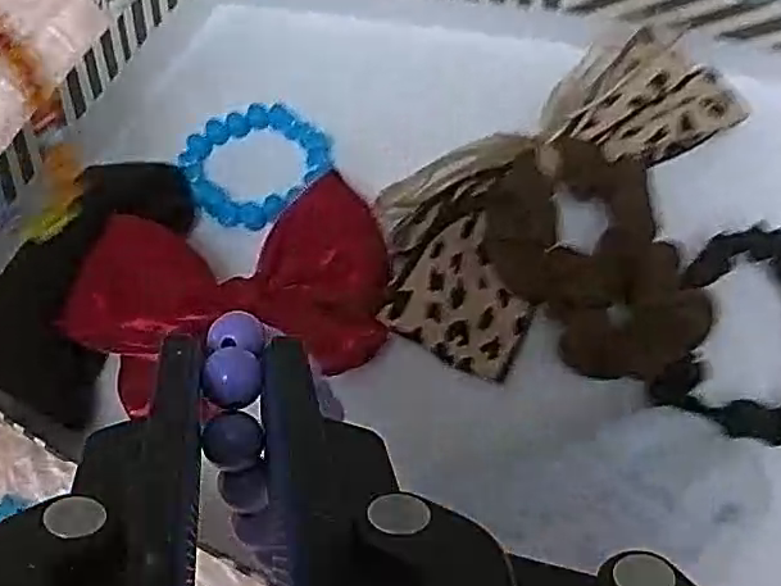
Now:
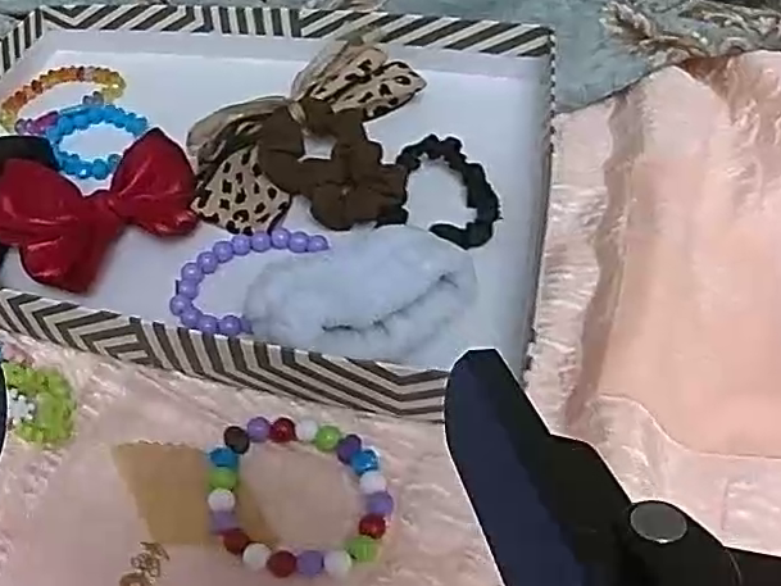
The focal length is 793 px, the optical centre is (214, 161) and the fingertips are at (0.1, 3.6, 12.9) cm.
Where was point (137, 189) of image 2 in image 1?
[296, 277]
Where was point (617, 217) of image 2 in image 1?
out of view
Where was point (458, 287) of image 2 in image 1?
[745, 529]
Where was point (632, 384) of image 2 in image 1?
out of view
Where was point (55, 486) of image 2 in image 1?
out of view
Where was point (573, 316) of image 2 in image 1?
out of view
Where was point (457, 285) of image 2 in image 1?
[743, 525]
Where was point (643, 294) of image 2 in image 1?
out of view
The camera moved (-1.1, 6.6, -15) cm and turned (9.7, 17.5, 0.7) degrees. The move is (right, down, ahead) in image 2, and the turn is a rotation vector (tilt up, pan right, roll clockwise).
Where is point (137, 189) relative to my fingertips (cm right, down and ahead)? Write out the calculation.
In image 1: (296, 277)
Lens distortion: small
With the camera's turn undone = (296, 277) rotated by (-9.7, -17.5, -0.7) degrees = (51, 423)
Disparity in y = 423 - 189 = 234 px
Pixels from centre = 423 - 161 = 262 px
Depth = (focal length * move down - pixels from centre * move ahead) / disparity = (793 * 6.6 - 262 * (-15)) / 234 = (5233.8 - (-3930)) / 234 = 9163.8 / 234 = 39.2 cm
Right of the camera = (x - centre x) * depth / focal length = (137 - 214) * 39.2 / 793 = -3.8 cm
Down from the camera = (y - centre y) * depth / focal length = (189 - 161) * 39.2 / 793 = 1.4 cm
From the fingertips = (right, down, depth) - fingertips = (-3.8, 1.4, 39.2) - (0.1, 3.6, 12.9) = (-3.9, -2.2, 26.3) cm
Is that point where the fingertips would close? no
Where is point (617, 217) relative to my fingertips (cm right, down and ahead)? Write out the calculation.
In image 1: out of view, so can't triangulate
Depth by eye ~ 32.3 cm
Right of the camera ~ 18.1 cm
Down from the camera ~ 2.5 cm
From the fingertips = (right, down, depth) - fingertips = (18.1, 2.5, 32.3) - (0.1, 3.6, 12.9) = (18.0, -1.1, 19.4) cm
Is that point where the fingertips would close? no
